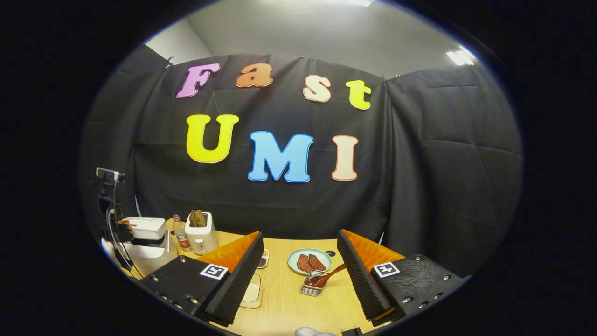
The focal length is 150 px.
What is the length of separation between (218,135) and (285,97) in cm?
46.1

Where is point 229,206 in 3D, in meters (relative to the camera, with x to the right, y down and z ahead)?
(-0.397, 0.228, 0.772)

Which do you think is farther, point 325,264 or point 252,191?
point 252,191

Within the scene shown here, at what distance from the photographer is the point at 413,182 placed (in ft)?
2.324

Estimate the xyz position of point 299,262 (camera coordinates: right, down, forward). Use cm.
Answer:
(-0.1, 45.0, 54.6)

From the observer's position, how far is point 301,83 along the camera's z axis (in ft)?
2.623

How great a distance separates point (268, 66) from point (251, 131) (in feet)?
1.791

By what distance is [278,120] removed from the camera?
78.5 centimetres

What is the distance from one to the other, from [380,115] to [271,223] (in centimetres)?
112.3

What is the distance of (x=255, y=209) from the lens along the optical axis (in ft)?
2.629

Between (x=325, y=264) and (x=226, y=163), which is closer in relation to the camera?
(x=325, y=264)

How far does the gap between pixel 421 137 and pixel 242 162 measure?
107.5cm

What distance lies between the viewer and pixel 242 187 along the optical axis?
0.778 metres

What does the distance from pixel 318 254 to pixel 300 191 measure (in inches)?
15.83

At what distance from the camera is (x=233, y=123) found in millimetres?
732

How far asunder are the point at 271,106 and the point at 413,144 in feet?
2.985

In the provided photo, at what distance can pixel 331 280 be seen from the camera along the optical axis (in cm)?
44.1

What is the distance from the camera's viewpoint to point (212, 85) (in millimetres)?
679

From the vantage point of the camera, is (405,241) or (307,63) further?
(307,63)

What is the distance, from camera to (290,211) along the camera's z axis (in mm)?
838

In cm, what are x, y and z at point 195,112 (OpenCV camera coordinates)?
(-62.1, -39.8, 67.5)
